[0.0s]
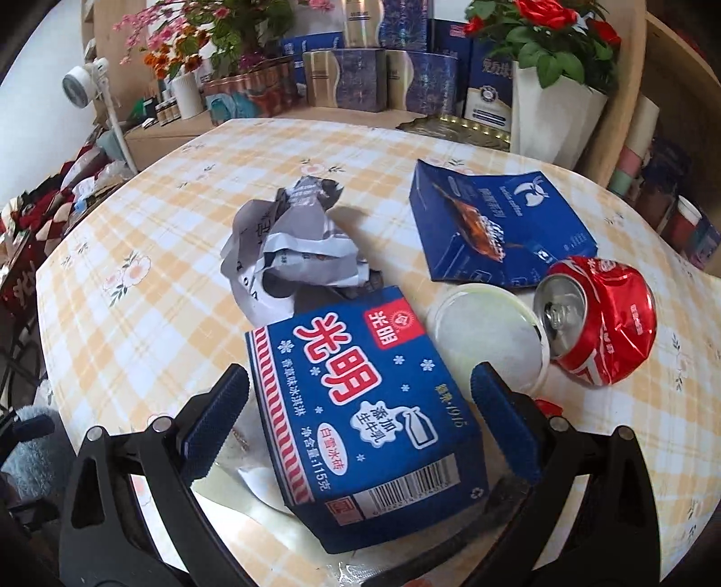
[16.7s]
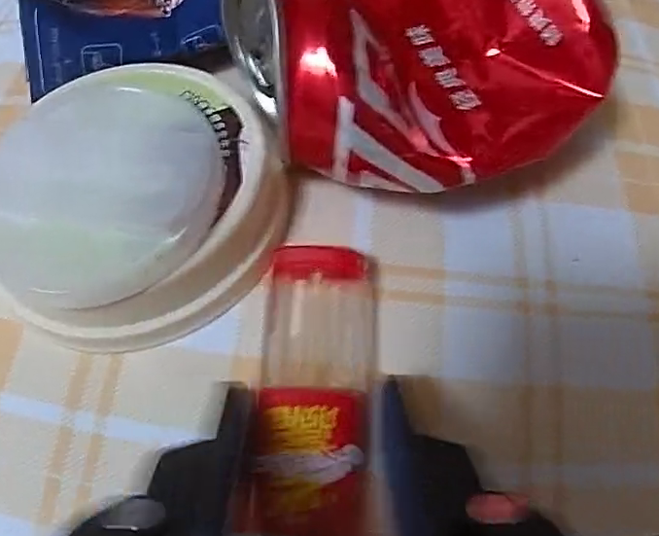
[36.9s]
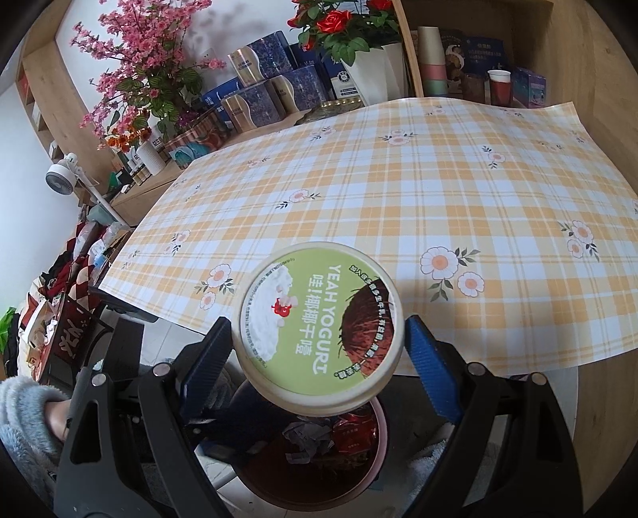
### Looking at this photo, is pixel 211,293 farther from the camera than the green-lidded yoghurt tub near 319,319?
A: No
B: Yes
B: Yes

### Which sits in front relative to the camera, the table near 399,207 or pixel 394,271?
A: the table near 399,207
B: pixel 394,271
B: pixel 394,271

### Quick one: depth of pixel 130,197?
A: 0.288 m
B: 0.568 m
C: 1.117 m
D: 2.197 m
C: 1.117 m

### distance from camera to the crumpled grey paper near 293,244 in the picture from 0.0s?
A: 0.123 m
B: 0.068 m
A: 0.123 m

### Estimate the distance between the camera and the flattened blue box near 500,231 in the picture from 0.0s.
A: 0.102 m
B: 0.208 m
B: 0.208 m

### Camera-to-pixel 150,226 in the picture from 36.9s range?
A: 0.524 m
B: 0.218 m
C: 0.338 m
A: 0.524 m

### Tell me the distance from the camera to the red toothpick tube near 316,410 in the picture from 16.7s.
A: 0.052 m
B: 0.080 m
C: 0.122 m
C: 0.122 m

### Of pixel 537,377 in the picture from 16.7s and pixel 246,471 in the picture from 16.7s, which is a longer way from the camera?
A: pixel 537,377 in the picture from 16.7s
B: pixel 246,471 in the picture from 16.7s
A: pixel 537,377 in the picture from 16.7s

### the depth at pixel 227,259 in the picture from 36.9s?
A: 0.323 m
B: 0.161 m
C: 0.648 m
A: 0.323 m

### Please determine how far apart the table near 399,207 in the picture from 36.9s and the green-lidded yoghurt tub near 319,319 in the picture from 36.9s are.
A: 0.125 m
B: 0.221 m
B: 0.221 m

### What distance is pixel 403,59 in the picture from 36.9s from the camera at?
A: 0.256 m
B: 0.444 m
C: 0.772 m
B: 0.444 m

